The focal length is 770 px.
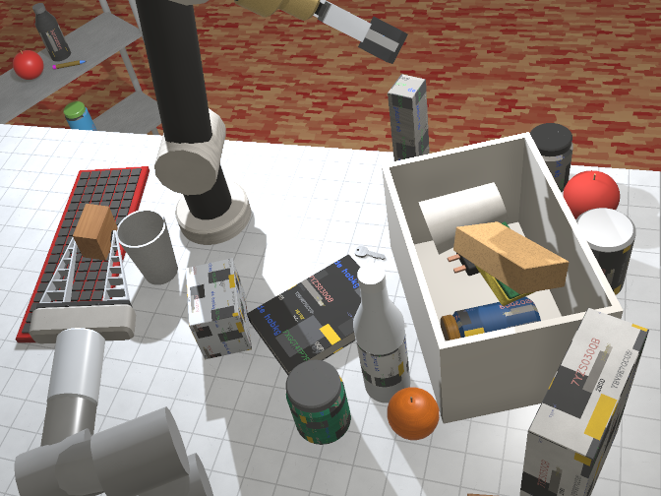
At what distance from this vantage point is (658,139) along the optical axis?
234.4cm

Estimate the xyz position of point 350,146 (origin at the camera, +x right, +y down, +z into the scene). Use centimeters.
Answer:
(6.5, -33.1, 250.9)

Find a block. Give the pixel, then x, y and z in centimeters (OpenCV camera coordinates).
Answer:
(388, 33), at (7.1, -26.3, 95.2)

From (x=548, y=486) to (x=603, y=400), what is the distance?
11.4 centimetres

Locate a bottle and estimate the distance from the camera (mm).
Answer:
(380, 337), 885 mm

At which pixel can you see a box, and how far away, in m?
(408, 117), 1.130 m

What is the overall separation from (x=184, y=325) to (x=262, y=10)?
472 mm

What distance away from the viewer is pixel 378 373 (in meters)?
0.940

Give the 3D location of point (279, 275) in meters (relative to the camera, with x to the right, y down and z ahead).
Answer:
(-0.076, 0.041, 1.155)

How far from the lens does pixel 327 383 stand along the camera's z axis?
2.999 feet

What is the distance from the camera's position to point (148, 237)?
1.171 metres

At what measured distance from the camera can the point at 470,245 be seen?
94.0cm

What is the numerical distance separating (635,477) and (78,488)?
0.611 m

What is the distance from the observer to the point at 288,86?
2759mm

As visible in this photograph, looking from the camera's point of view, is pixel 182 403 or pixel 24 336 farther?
pixel 24 336

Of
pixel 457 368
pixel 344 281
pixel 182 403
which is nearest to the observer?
pixel 457 368

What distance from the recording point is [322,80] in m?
2.754

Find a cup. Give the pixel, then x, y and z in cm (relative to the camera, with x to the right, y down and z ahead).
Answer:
(461, 213), at (16.7, -4.5, 99.4)

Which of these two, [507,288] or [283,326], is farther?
[283,326]

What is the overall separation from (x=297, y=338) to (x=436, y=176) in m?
0.290

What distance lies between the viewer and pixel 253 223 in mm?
1231
